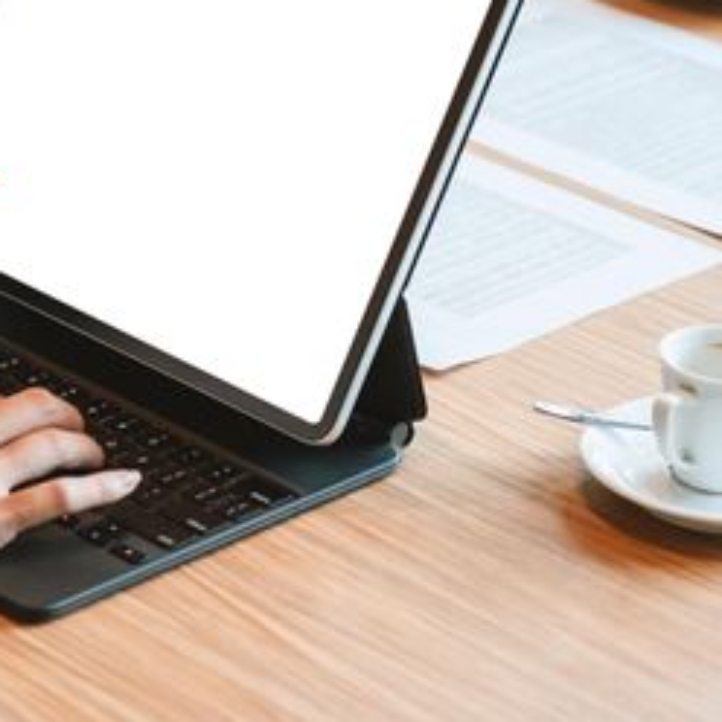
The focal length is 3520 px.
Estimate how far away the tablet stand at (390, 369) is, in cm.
153.7
